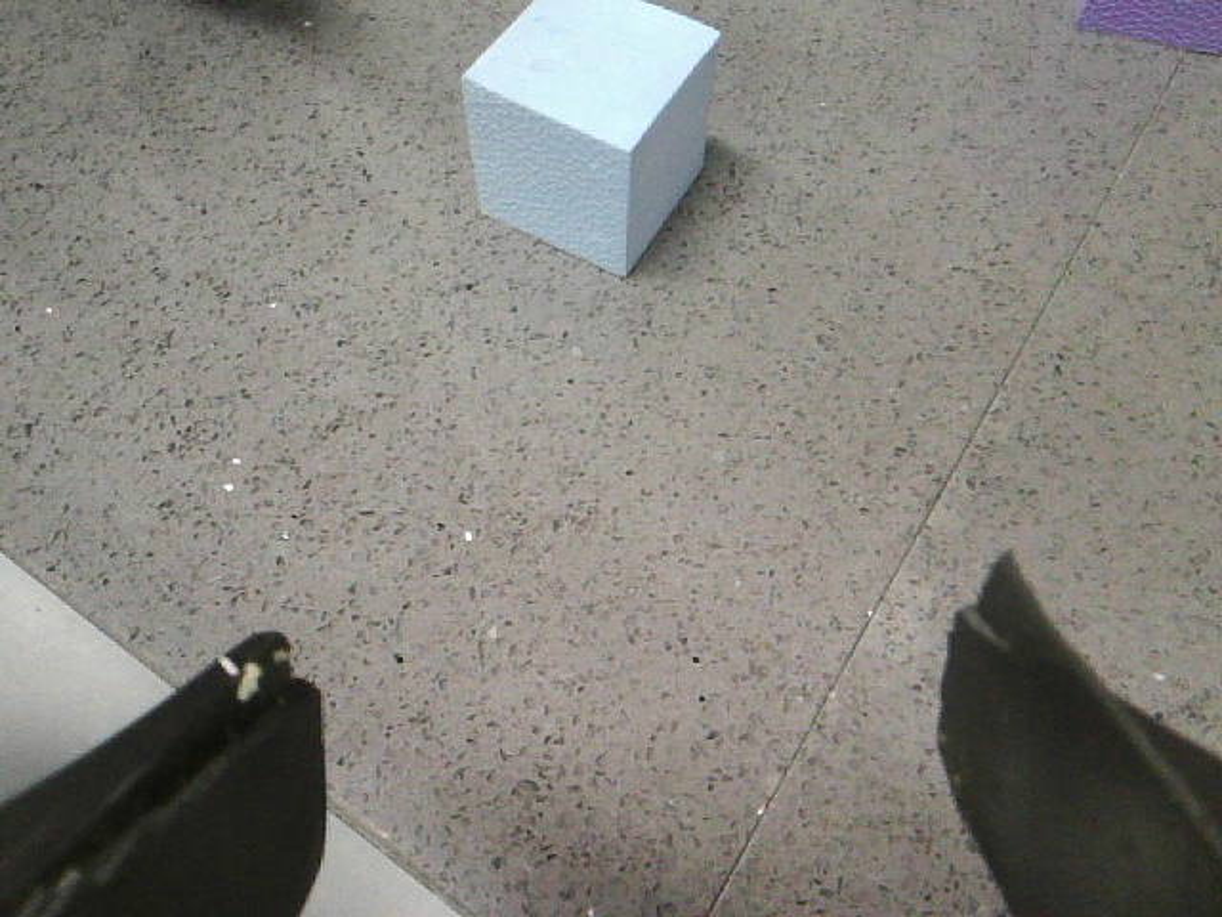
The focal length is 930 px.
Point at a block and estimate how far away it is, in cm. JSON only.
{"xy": [587, 100], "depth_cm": 27.8}
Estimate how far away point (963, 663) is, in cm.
10.9
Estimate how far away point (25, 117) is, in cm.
35.2
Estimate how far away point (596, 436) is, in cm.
28.6
